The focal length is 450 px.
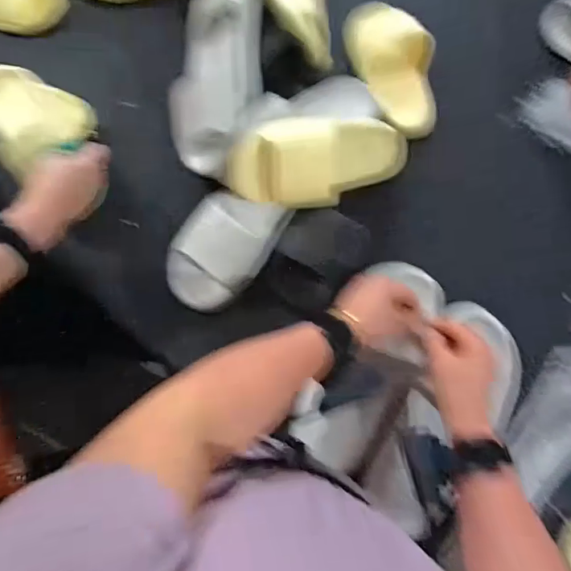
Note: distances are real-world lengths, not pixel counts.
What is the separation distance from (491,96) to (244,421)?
31.13 inches

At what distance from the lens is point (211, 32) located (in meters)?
0.639

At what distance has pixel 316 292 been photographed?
0.601 meters

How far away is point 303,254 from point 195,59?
1.109 ft

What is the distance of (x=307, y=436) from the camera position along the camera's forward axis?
21.88 inches

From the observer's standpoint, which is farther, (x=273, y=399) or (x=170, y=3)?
(x=170, y=3)

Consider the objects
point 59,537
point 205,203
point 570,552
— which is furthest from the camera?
point 570,552

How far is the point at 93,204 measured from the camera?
56.4 cm

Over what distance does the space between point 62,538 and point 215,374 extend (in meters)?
0.185

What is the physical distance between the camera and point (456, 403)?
499 millimetres

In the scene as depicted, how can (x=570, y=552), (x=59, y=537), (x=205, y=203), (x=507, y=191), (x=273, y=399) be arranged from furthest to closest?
(x=507, y=191) → (x=570, y=552) → (x=205, y=203) → (x=273, y=399) → (x=59, y=537)

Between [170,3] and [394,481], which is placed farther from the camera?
[170,3]

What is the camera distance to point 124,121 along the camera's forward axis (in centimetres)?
73.0

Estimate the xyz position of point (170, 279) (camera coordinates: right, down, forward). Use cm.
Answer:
(-15.8, -1.0, 59.5)

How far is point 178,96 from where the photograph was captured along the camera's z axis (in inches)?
24.85

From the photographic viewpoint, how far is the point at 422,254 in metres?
1.043

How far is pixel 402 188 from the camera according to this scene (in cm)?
105.9

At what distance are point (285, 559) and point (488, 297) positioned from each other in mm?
768

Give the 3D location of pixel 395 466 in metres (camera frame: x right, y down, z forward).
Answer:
(0.122, 0.207, 0.561)

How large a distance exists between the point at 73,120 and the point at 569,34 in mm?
809

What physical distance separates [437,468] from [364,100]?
48.0 cm

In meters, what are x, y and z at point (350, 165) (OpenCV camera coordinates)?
(0.082, -0.161, 0.594)

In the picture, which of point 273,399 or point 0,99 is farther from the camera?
point 0,99
